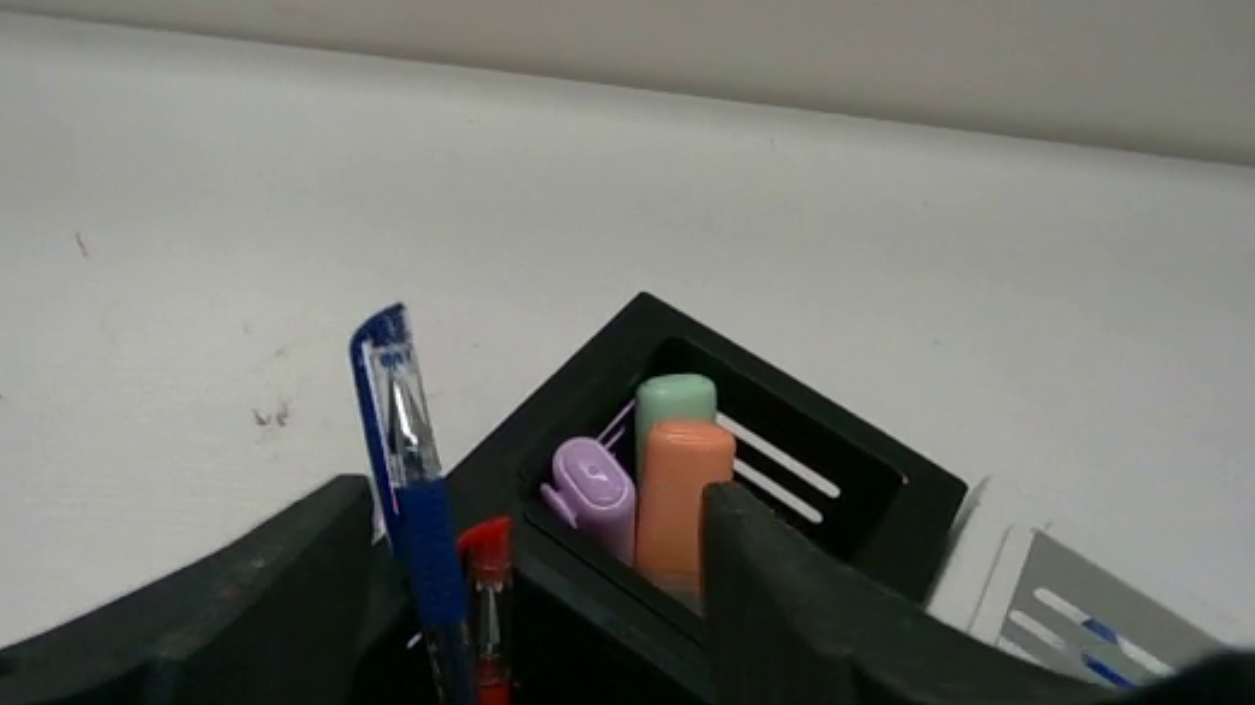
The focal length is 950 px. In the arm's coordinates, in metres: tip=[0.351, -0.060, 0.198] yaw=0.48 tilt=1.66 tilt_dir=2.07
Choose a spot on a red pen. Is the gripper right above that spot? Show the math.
Red pen: at (488, 542)
Spot straight below the gripper: (477, 694)
Gap right in the image ≈ -0.002 m
Gap up in the image ≈ 0.022 m
Image right, in the arm's axes = (cos(yaw), sin(yaw)) = (cos(0.48), sin(0.48)) = (0.887, 0.462)
Image up, in the arm's axes = (-sin(yaw), cos(yaw)) = (-0.462, 0.887)
Move = gap right · image right + gap up · image up = -0.002 · (0.887, 0.462) + 0.022 · (-0.462, 0.887) = (-0.012, 0.019) m
Goal = tip + move = (0.351, -0.060) + (-0.012, 0.019) = (0.339, -0.041) m
Length of the move = √((-0.012)² + 0.019²) = 0.022 m
Lined up (within 0.02 m)? 0.022 ≥ 0.02, so no
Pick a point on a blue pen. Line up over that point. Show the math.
Blue pen: at (423, 520)
Spot straight below the gripper: (477, 694)
Gap right in the image ≈ -0.016 m
Gap up in the image ≈ 0.004 m
Image right, in the arm's axes = (cos(yaw), sin(yaw)) = (cos(0.48), sin(0.48)) = (0.887, 0.462)
Image up, in the arm's axes = (-sin(yaw), cos(yaw)) = (-0.462, 0.887)
Move = gap right · image right + gap up · image up = -0.016 · (0.887, 0.462) + 0.004 · (-0.462, 0.887) = (-0.016, -0.004) m
Goal = tip + move = (0.351, -0.060) + (-0.016, -0.004) = (0.335, -0.064) m
Length of the move = √((-0.016)² + (-0.004)²) = 0.016 m
Lined up to begin with (within 0.02 m)? 0.016 < 0.02, so yes
